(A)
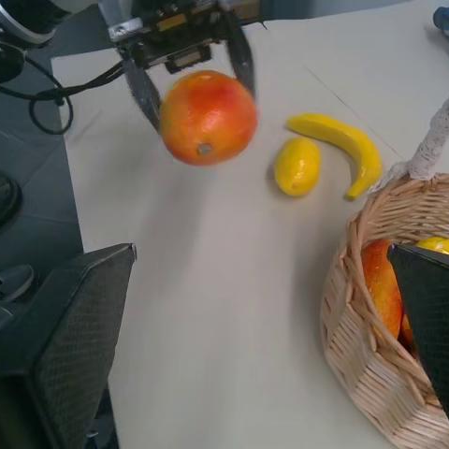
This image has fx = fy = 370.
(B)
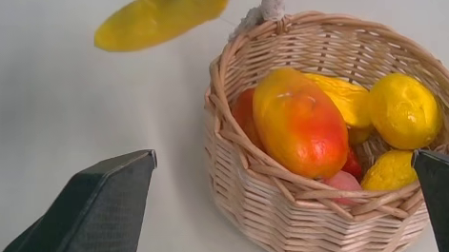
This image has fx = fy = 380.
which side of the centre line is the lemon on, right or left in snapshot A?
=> right
